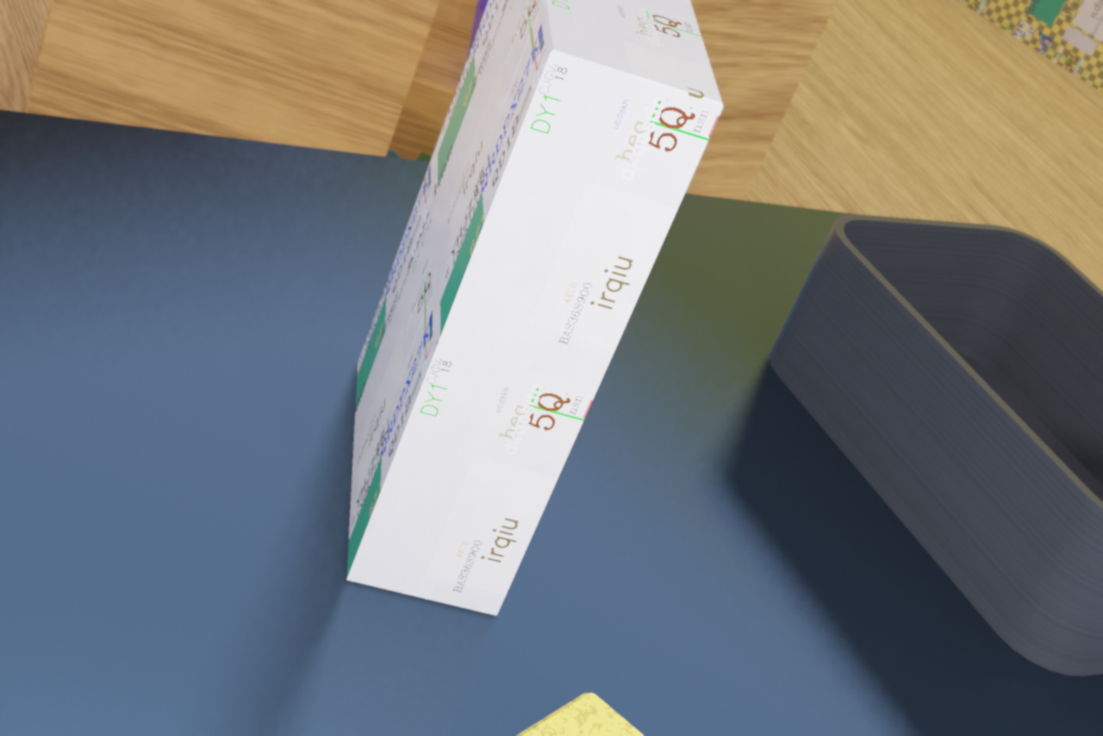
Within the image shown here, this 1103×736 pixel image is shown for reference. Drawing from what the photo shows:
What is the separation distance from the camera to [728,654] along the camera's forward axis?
0.73 metres

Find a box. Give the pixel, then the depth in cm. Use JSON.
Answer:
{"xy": [518, 283], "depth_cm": 62.5}

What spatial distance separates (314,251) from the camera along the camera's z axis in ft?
2.88

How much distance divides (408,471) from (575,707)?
106 millimetres

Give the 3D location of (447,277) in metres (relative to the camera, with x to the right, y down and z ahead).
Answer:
(-0.036, -0.031, 0.652)

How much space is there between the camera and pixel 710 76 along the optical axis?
0.61 m

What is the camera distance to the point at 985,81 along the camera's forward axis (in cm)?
350.0

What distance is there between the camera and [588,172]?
1.982ft

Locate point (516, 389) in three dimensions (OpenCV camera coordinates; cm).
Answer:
(-1.2, 0.8, 64.8)

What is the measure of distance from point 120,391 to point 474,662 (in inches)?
7.10

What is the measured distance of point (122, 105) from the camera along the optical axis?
2107 mm

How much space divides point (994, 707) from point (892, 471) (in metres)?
0.14

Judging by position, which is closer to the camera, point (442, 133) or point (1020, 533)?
point (442, 133)

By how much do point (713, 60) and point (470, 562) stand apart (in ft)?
4.48

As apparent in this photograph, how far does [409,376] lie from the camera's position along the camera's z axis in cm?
67.4

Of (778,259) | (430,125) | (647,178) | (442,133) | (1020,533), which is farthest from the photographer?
(430,125)

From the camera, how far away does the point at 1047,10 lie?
375.1cm

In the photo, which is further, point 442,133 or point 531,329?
point 442,133
